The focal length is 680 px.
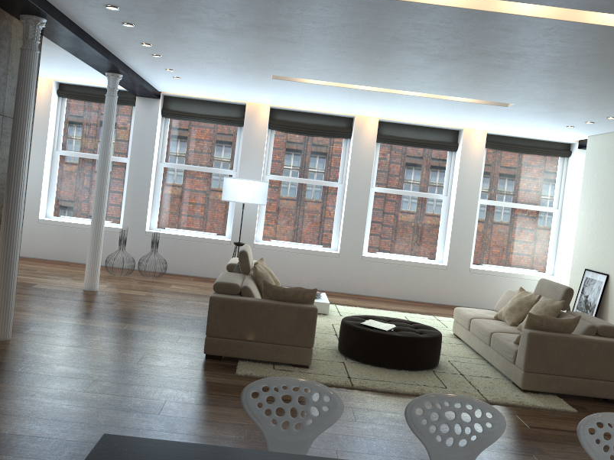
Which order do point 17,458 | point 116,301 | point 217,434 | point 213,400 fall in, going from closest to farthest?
point 17,458 < point 217,434 < point 213,400 < point 116,301

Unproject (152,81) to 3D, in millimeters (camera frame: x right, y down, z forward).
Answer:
(-2281, -2197, 9904)

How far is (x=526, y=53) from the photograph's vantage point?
566 cm

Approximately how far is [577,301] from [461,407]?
26.0ft

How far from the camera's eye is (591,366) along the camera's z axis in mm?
6377

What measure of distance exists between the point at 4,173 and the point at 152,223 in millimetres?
5384

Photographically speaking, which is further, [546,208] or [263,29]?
[546,208]

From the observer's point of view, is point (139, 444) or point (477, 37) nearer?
point (139, 444)

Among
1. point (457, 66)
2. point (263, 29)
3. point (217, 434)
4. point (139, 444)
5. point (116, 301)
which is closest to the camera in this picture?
point (139, 444)

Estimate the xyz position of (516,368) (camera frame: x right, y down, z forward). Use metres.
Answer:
(1.99, 1.32, 6.55)

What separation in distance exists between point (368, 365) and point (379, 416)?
1463 millimetres

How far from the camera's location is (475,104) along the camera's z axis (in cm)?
865

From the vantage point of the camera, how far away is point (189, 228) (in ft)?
38.4

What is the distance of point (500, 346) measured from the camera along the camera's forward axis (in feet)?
23.0

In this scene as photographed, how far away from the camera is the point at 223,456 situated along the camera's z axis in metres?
2.26

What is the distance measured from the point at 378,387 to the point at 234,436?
1850mm

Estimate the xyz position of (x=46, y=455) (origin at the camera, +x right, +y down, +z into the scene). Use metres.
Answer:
(-1.46, 1.26, 3.80)

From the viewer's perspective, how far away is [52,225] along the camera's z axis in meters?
11.3

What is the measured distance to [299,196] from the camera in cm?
1174

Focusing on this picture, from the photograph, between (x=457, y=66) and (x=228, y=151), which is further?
(x=228, y=151)

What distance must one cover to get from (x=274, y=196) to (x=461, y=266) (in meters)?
3.40

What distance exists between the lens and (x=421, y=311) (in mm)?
10622

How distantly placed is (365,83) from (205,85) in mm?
2746
